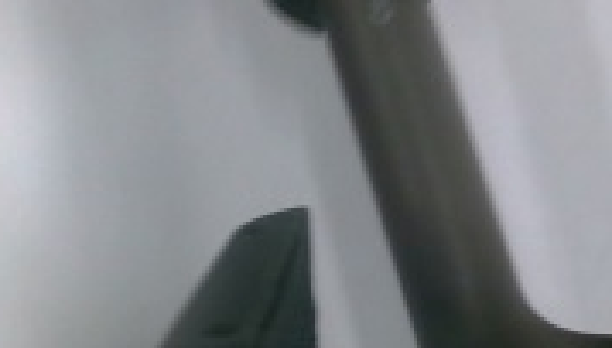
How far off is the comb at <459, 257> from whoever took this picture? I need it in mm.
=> 88 mm
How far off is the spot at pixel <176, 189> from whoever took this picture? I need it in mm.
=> 191 mm
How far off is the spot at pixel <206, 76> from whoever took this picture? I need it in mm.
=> 195 mm
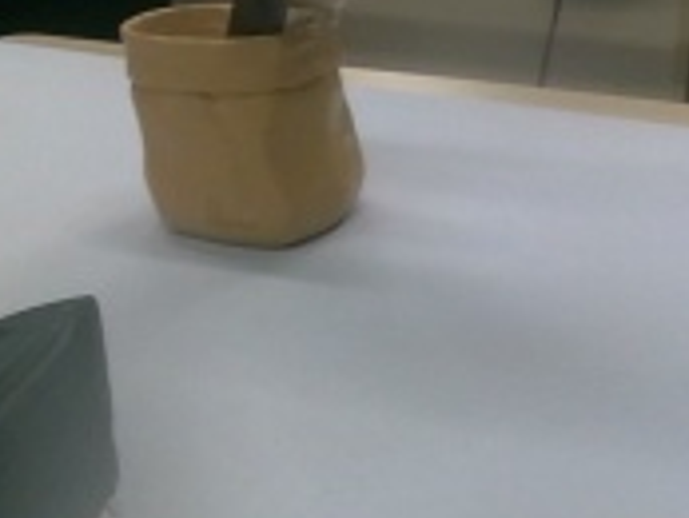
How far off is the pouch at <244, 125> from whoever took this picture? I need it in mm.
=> 306 mm
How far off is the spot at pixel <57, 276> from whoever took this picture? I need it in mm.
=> 322 mm
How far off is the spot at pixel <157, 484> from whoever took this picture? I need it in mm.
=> 219 mm
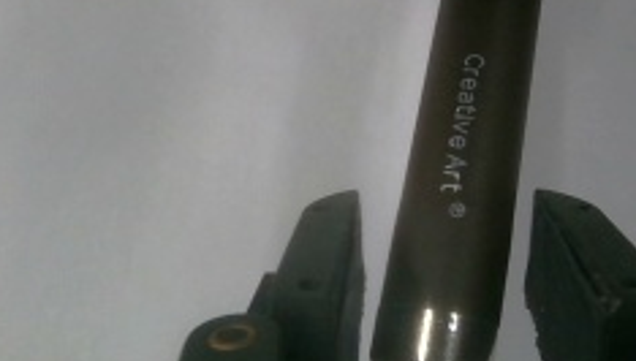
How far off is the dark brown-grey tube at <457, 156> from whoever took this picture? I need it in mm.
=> 93 mm
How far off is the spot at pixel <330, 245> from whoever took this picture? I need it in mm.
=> 85 mm
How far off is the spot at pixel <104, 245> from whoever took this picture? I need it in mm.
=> 178 mm
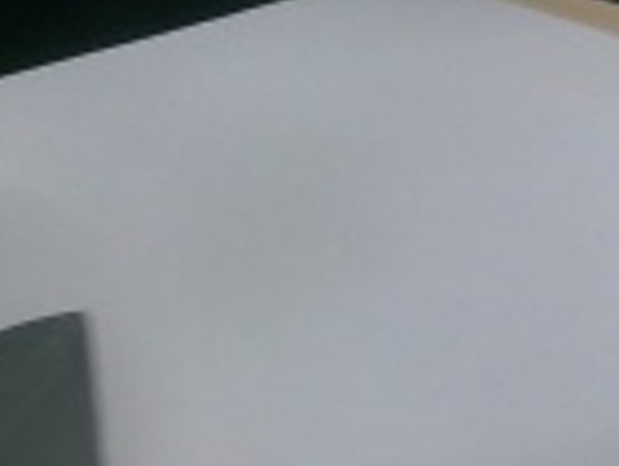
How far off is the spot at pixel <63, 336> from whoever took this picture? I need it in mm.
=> 91 mm
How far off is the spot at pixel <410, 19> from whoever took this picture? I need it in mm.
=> 517 mm
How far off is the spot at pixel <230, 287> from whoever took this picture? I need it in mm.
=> 301 mm
